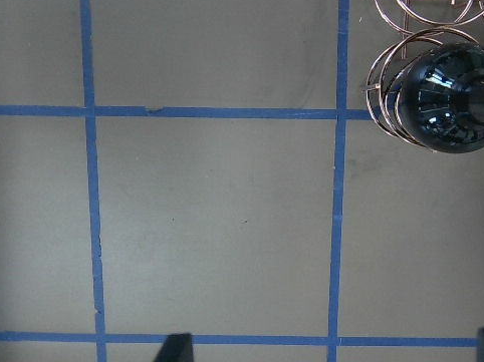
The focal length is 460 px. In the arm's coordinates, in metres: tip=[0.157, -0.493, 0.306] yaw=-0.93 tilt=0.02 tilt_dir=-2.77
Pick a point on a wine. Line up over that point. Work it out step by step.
Wine: pixel (459, 93)
Spot straight below the gripper: (311, 194)
Error right in the picture ≈ 0.080 m
Error up in the picture ≈ 0.089 m
Picture right, in the arm's axes = (cos(yaw), sin(yaw)) = (cos(-0.93), sin(-0.93)) = (0.598, -0.802)
Picture up, in the arm's axes = (-sin(yaw), cos(yaw)) = (0.802, 0.598)
Move = error right · picture right + error up · picture up = 0.080 · (0.598, -0.802) + 0.089 · (0.802, 0.598) = (0.119, -0.011) m
Goal = tip + move = (0.157, -0.493) + (0.119, -0.011) = (0.276, -0.504) m
Length of the move = √(0.119² + (-0.011)²) = 0.120 m
Lined up already (within 0.02 m)? 0.120 ≥ 0.02, so no
